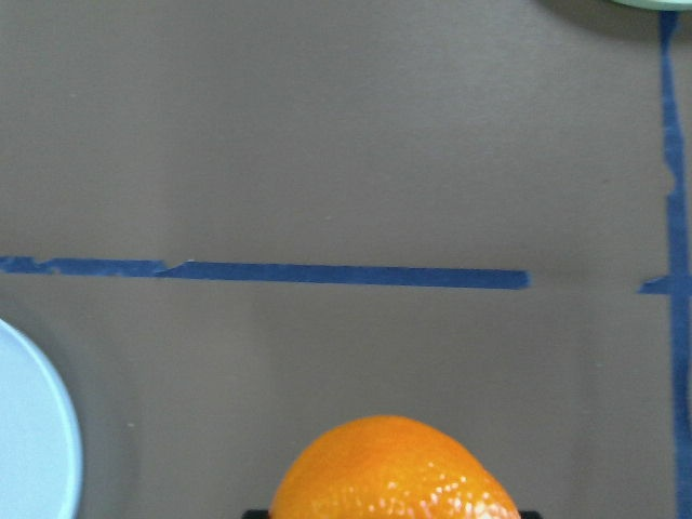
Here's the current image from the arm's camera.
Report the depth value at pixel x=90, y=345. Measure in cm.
I'd estimate 28.1cm.
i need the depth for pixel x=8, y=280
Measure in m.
It's 0.290m away.
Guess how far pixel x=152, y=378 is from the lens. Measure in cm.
27.6cm from the camera.
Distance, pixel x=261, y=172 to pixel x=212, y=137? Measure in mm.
I get 35mm.
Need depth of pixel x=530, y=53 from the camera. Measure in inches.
Approximately 10.5in.
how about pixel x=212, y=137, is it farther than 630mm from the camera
No.
